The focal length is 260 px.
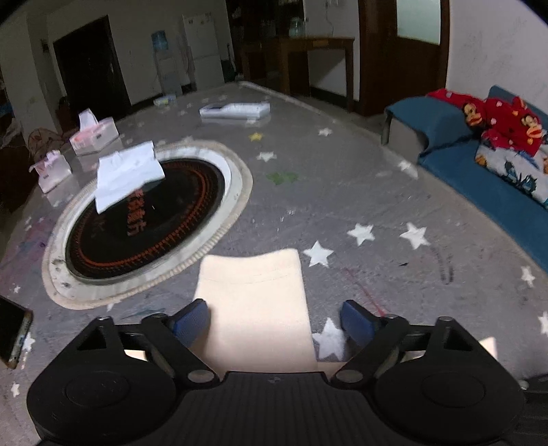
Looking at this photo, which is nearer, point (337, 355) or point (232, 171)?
point (337, 355)

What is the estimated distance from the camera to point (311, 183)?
0.269 metres

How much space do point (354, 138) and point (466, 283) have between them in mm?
262

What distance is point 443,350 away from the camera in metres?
0.063

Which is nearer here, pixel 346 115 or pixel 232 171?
pixel 232 171

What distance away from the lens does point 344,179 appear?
0.889 ft

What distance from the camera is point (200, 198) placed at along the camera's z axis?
0.280 metres

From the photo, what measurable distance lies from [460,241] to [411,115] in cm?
89.9

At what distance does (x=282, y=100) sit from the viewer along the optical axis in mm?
509

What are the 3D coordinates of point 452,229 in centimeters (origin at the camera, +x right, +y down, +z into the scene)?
(17.1, -1.2, 20.4)

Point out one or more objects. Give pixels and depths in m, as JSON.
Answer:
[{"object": "star-print table", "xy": [377, 192], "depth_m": 0.250}, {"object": "cream garment", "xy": [253, 302], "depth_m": 0.167}]

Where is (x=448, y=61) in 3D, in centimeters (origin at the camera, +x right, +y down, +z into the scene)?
(113.1, -117.4, 104.9)

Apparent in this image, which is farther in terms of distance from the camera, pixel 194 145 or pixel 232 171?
pixel 194 145

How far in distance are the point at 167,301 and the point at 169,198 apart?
0.490 ft

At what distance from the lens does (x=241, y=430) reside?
0.042 meters

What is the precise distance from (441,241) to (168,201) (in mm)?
296

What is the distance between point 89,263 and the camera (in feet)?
0.739

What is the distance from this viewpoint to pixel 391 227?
0.213 meters
